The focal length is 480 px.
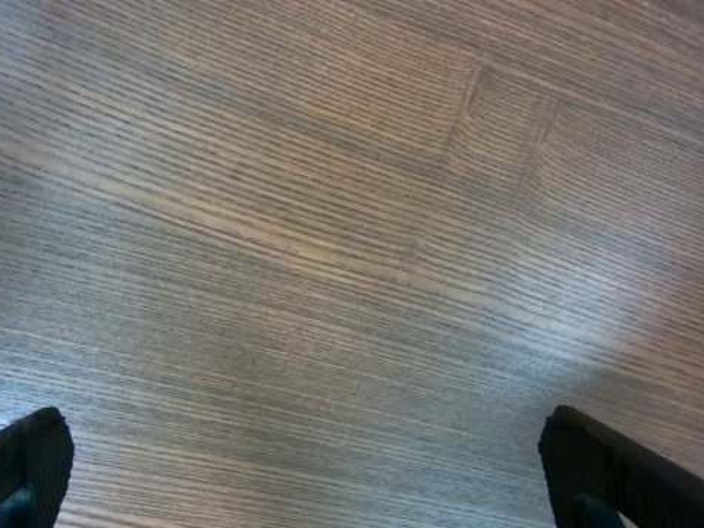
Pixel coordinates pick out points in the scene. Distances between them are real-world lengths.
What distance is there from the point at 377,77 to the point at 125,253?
118 millimetres

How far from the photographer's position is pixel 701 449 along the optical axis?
0.25 m

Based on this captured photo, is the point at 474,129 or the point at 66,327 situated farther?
the point at 474,129

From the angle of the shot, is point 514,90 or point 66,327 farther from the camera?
point 514,90

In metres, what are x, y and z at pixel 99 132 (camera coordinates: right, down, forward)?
(-0.092, -0.048, 0.165)

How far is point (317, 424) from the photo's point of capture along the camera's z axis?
200 mm

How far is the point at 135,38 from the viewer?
0.17m

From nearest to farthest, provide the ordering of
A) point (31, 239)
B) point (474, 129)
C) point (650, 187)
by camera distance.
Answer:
point (31, 239) < point (474, 129) < point (650, 187)

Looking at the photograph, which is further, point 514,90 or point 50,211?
point 514,90

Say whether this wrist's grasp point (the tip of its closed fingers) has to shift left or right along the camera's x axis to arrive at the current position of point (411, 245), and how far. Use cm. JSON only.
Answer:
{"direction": "right", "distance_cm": 3.3}

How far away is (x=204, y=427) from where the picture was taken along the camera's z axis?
0.19 m

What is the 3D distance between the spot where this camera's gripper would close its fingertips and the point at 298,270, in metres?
0.10

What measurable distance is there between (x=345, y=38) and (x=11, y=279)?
0.507 ft

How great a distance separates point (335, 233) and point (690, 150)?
16.6cm

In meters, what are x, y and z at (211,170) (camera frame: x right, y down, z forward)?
(-0.053, -0.035, 0.177)

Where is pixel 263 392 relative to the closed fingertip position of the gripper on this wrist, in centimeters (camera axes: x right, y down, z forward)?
(-2.7, 1.9, 9.8)

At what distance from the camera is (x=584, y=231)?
8.57 inches

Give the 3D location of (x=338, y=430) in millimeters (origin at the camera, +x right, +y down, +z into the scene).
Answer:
(-6, 71, 202)

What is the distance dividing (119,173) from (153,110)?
26 mm

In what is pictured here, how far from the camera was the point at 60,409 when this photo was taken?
0.17 metres

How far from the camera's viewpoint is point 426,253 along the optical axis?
20.1 cm

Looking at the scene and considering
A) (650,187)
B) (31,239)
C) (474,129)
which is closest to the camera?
(31,239)

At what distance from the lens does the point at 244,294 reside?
7.30 inches

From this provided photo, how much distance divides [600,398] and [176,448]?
0.630 feet

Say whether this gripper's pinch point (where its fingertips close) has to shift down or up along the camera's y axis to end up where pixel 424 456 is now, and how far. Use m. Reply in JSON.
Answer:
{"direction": "down", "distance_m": 0.051}

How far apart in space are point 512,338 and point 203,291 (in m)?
0.14

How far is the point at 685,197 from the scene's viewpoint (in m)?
0.23
